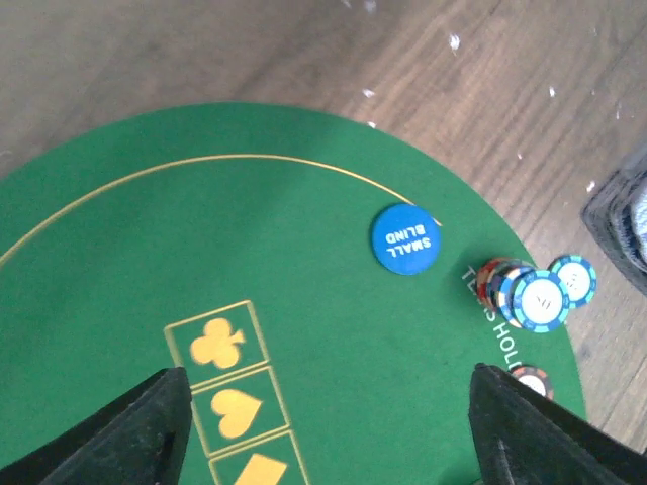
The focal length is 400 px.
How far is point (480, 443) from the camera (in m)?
0.094
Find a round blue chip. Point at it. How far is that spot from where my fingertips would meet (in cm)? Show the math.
Where the fingertips would meet: pixel (330, 390), depth ≈ 9.5 cm
Round blue chip: pixel (405, 237), depth ≈ 27.3 cm
Ahead = object depth − fingertip depth = 27.3 − 9.5 = 17.8 cm
Right of the fingertips ≈ 5.3 cm
Down from the fingertips ≈ -4.0 cm
Total distance = √(ahead² + right² + down²) = √(17.8² + 5.3² + (-4.0)²) = 19.0 cm
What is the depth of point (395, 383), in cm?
27.4
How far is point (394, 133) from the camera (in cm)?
28.1
